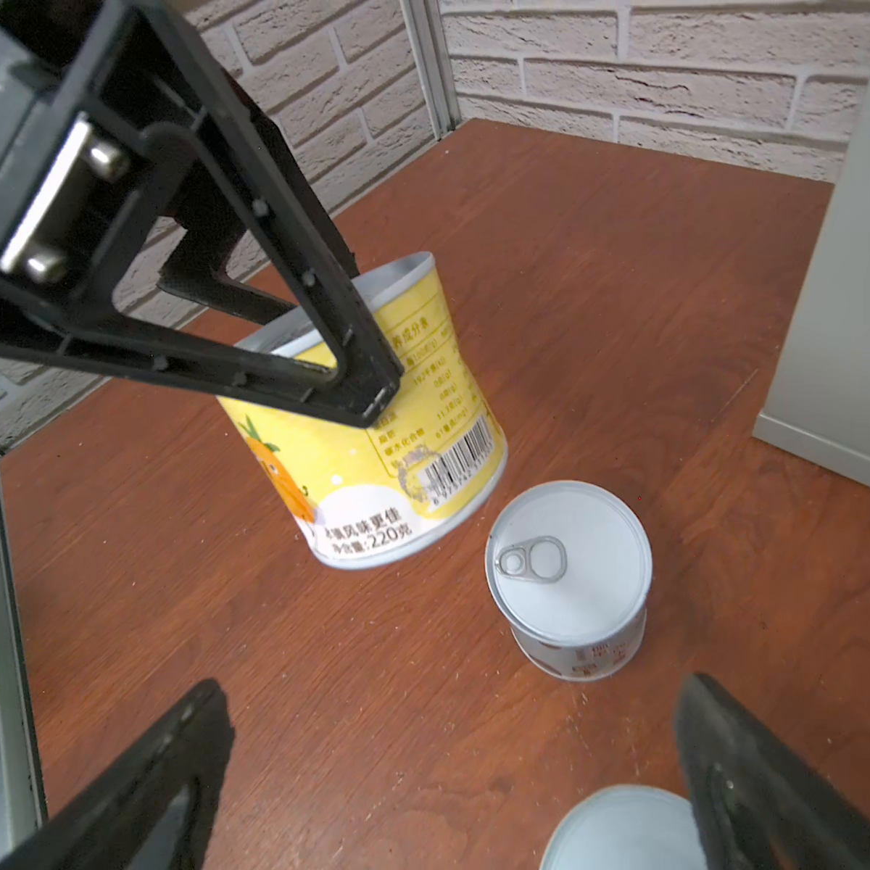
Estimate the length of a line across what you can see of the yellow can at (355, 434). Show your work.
True size ≈ 6.3 cm
Edge pixels: (274, 485), (466, 366)
Size in pixels = √((466 - 274)² + (485 - 366)²) = 226 px
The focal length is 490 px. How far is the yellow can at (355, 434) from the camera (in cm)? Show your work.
Depth = focal length · true size / size in pixels = 490 · 6.3 / 226 = 13.7 cm
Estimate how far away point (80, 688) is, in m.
0.324
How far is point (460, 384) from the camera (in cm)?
13.8
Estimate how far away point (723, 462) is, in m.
0.297
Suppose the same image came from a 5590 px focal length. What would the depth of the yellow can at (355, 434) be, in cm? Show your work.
Depth = focal length · true size / size in pixels = 5590 · 6.3 / 226 = 155.8 cm
